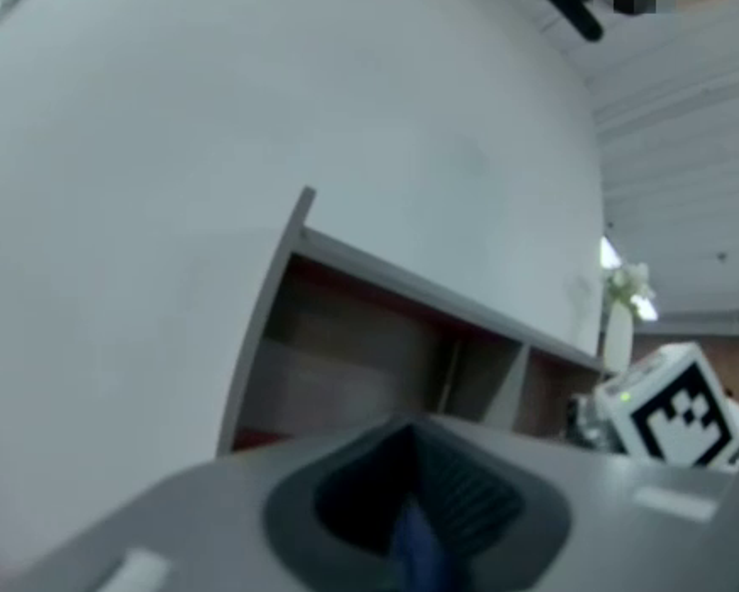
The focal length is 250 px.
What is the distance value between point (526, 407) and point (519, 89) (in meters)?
0.916

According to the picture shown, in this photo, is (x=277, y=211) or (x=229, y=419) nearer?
(x=229, y=419)

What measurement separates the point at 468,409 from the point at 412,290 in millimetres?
228

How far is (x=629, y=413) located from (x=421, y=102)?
1.849 ft

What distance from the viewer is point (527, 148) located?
0.557 m

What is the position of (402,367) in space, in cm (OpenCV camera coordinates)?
(4.9, 10.9, 38.0)

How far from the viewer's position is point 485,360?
1.131 feet

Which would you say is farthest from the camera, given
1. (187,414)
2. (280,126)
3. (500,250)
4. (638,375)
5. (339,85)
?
(500,250)

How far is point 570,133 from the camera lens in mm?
693

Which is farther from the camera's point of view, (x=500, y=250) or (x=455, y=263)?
(x=500, y=250)

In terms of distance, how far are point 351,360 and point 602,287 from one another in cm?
93.7

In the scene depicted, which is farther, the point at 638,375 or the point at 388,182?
the point at 388,182

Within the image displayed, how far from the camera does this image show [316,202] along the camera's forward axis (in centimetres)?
34.8

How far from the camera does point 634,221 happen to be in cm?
166.6

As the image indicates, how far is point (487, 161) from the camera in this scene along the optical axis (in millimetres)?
486

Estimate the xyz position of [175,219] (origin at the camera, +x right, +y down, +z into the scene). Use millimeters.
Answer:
(-246, -93, 281)

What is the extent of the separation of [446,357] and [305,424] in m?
0.243

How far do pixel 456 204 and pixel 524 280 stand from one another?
24.1cm

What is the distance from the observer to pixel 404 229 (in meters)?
0.398

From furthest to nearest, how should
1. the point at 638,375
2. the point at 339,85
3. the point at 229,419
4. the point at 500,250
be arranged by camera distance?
1. the point at 500,250
2. the point at 339,85
3. the point at 229,419
4. the point at 638,375

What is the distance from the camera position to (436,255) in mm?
419

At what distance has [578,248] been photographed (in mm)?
632

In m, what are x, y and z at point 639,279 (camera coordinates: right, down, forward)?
(0.736, -0.043, 0.475)
